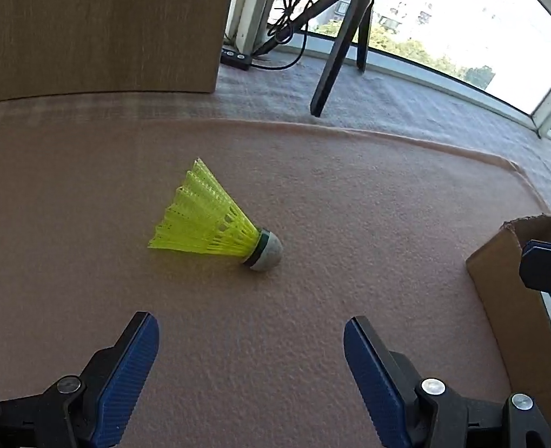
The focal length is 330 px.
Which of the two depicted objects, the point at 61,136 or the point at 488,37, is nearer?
the point at 61,136

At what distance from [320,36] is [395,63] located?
0.153 m

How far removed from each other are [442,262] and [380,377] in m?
0.234

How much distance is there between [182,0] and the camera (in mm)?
245

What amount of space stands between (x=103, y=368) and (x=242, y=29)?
16.51 inches

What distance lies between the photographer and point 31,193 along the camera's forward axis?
7.76 inches

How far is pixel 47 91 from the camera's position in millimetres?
257

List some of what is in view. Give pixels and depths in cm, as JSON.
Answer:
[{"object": "yellow shuttlecock", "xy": [215, 228], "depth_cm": 18.7}, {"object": "pink blanket", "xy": [34, 271], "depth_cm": 16.8}]

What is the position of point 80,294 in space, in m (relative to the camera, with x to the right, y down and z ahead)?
(-0.117, 0.042, 0.172)

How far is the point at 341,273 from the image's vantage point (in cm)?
23.9

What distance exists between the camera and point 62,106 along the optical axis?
25.8cm

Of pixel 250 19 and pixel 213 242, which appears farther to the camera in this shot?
pixel 250 19

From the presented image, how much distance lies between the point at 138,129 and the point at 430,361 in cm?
30.2

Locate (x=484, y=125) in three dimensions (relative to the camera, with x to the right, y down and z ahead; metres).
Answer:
(0.427, -0.199, 0.558)

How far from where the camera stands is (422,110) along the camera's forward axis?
47.2cm

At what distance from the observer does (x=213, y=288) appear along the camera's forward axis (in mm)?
203

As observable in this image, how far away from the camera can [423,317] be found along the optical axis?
0.237m
